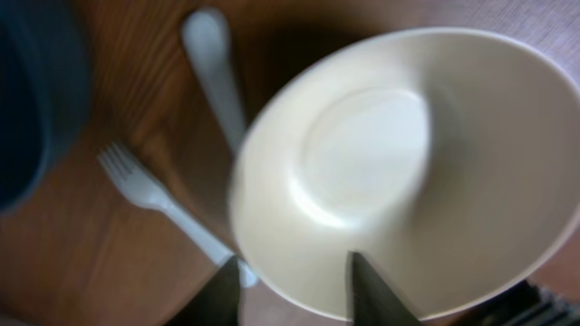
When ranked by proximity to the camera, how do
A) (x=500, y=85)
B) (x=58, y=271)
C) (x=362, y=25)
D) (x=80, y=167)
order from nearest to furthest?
(x=500, y=85), (x=362, y=25), (x=80, y=167), (x=58, y=271)

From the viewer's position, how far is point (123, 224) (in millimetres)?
235

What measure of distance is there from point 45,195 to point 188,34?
0.572ft

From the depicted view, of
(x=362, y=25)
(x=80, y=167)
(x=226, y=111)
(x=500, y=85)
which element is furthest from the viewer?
(x=80, y=167)

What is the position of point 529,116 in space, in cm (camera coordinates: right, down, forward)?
(11.7, -2.2, 14.0)

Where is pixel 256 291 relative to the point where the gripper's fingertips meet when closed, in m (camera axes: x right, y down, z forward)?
(-0.028, 0.083, 0.173)

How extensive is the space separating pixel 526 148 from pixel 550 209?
0.03m

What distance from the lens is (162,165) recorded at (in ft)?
0.68

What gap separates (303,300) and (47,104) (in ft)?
0.53

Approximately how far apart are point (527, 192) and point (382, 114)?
88mm

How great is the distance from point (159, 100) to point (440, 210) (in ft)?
0.66

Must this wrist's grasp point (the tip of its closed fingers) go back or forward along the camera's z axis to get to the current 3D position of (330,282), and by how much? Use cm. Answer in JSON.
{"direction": "forward", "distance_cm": 9.6}

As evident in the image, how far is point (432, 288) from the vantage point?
17.9cm

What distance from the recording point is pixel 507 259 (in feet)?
0.53

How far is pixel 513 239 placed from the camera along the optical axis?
0.16m

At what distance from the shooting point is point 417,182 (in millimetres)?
208

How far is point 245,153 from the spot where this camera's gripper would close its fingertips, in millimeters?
58

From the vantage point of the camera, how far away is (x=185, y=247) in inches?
9.65

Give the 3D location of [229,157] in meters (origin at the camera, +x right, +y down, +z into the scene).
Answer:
(-0.040, -0.003, 0.204)

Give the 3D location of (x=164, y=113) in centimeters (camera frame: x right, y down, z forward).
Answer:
(-7.9, -3.1, 19.0)

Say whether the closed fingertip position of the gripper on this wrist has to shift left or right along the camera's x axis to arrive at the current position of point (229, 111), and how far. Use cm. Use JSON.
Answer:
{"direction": "left", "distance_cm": 3.6}

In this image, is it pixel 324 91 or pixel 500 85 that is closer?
pixel 500 85

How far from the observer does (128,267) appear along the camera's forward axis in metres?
0.26

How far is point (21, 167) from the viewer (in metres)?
0.18

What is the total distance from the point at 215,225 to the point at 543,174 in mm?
210

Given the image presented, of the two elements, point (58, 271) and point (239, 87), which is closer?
point (239, 87)

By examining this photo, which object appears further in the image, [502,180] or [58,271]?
[58,271]
